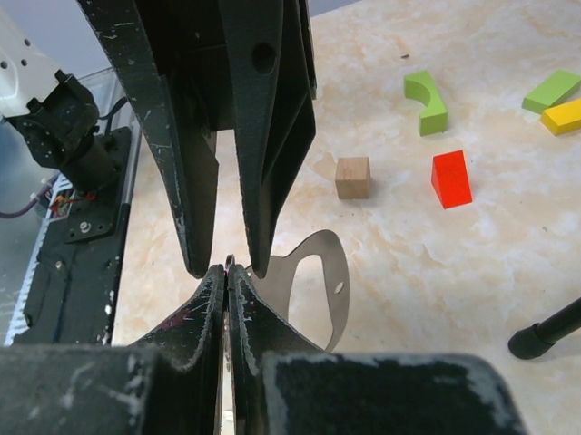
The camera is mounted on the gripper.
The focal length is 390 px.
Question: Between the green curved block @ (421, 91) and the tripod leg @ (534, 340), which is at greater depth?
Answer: The green curved block is further away.

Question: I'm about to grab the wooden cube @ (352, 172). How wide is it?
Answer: 3 cm wide.

